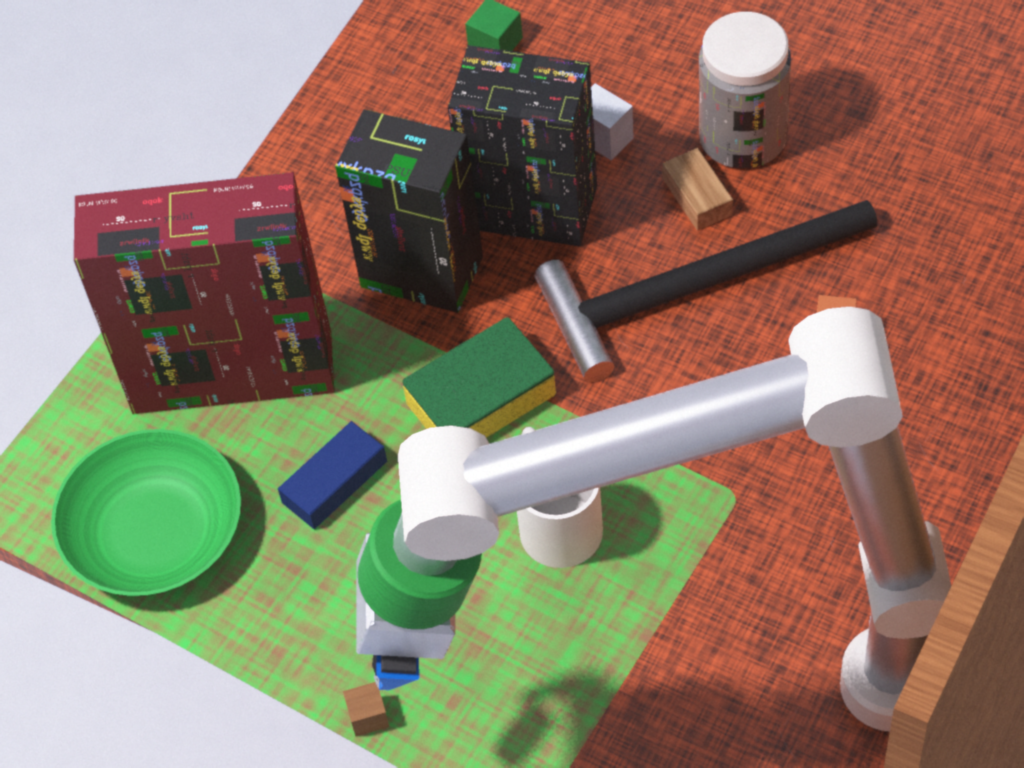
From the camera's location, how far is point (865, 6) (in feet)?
6.980

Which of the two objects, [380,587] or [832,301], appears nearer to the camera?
[380,587]

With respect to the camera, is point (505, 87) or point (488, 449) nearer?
point (488, 449)

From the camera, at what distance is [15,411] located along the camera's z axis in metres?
2.973

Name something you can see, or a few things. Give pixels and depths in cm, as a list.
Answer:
- box (528, 142): 189.8 cm
- block (332, 475): 186.9 cm

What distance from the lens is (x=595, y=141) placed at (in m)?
2.048

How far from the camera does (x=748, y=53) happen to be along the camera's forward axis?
6.378ft

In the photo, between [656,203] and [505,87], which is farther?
[656,203]

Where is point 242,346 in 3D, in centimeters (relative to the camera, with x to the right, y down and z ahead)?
(-21.4, -3.0, 187.3)

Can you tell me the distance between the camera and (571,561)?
1.834 m

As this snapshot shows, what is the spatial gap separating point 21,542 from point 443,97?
21.67 inches

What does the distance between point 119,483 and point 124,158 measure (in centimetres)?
135.5

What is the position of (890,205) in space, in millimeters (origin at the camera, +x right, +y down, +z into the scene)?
(322, -152, 2007)

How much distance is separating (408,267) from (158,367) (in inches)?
8.71

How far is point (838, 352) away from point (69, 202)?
1952 millimetres

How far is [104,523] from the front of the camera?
74.21 inches

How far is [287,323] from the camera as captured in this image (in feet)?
6.073

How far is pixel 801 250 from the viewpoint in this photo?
6.463 ft
